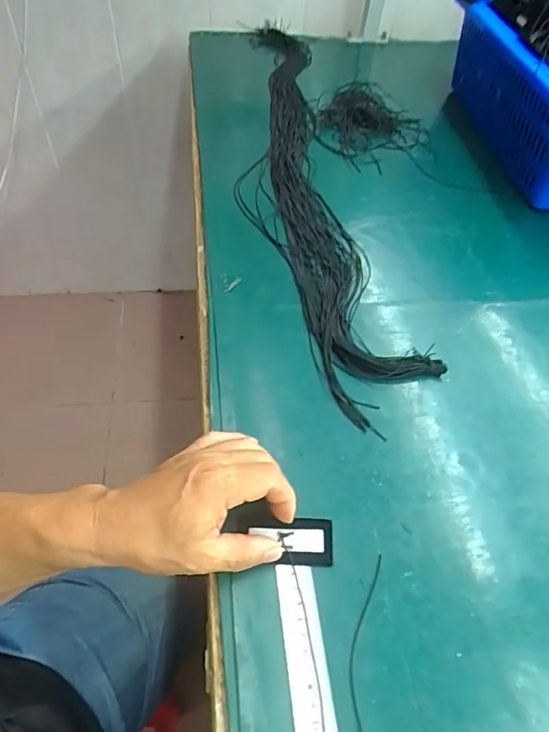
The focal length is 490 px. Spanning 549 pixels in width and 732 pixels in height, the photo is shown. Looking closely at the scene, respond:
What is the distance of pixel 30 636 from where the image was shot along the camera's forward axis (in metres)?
0.47

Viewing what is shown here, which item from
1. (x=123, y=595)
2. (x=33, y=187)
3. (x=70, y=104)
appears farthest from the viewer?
(x=33, y=187)

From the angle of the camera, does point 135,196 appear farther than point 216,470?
Yes

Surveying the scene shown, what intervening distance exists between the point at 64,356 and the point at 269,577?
1.35 meters

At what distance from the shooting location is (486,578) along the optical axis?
0.37 meters

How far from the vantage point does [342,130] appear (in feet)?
2.47

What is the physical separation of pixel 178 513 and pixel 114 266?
131.4 cm

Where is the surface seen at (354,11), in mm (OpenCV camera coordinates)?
(176, -780, 1078)

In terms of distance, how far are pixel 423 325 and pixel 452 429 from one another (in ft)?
0.42

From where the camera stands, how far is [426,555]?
0.38 metres

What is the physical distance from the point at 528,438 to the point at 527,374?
80 mm

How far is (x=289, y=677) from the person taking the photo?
31.8 cm

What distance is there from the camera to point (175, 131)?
1229 millimetres

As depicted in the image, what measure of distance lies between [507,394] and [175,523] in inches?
13.40

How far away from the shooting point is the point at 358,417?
0.45 m

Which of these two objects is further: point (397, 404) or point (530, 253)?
point (530, 253)

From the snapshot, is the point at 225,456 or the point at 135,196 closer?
the point at 225,456

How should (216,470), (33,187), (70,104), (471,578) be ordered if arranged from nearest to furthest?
(216,470), (471,578), (70,104), (33,187)

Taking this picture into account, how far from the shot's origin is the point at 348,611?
348 millimetres

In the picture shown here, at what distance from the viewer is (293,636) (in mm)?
334

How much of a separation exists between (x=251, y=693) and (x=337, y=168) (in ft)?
2.09

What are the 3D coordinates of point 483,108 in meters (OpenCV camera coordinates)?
(0.314, -0.387, 0.737)

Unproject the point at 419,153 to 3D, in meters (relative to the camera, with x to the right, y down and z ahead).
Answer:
(0.218, -0.319, 0.737)
